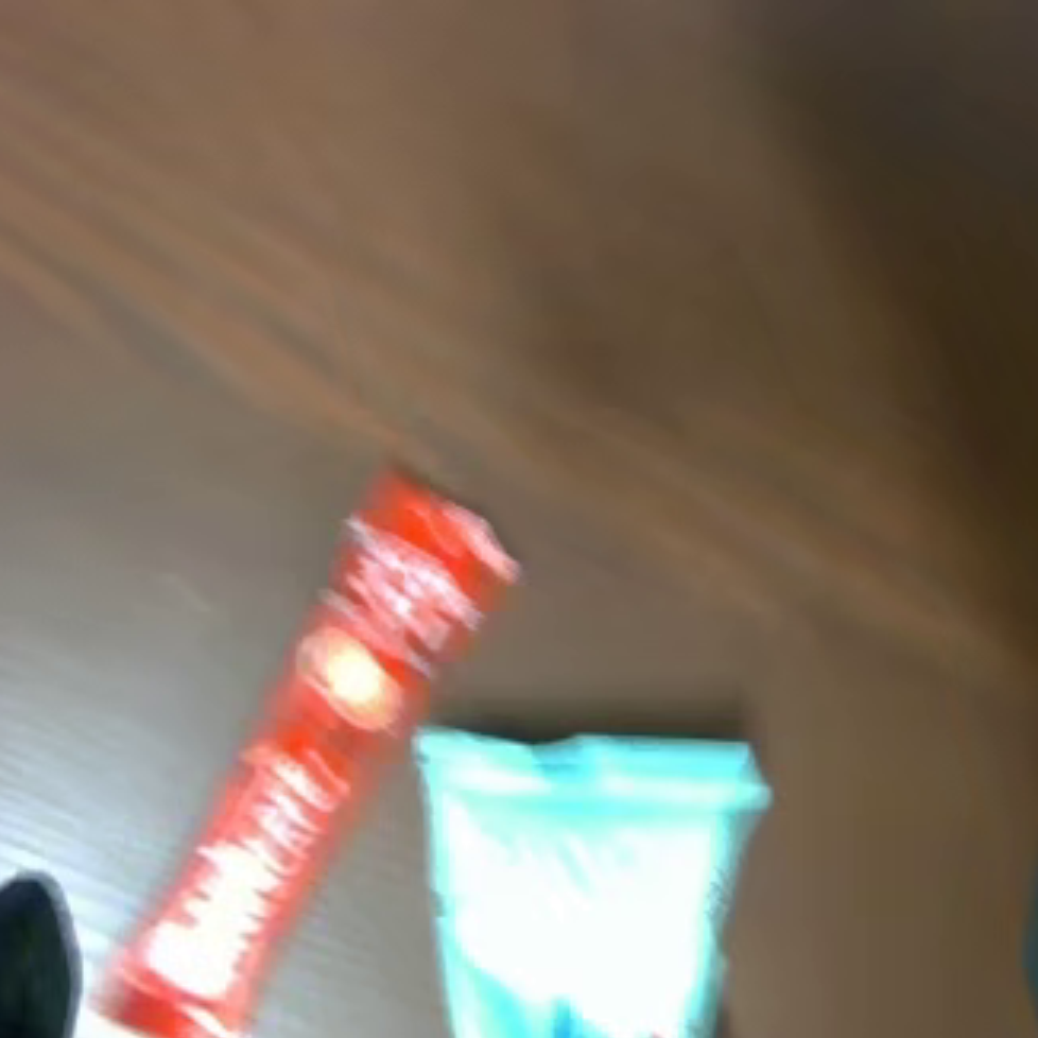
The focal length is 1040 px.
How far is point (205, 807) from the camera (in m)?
0.28
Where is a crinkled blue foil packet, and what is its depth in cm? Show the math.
Position in the image: (590, 826)
Edges: (437, 937), (718, 937)
Size in the image = 718 - 437 = 281 px
True size ≈ 8.0 cm
Depth = focal length × true size / size in the image = 1040 × 8.0 / 281 = 29.6 cm
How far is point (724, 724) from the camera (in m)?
0.29
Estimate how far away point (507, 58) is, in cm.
28.3
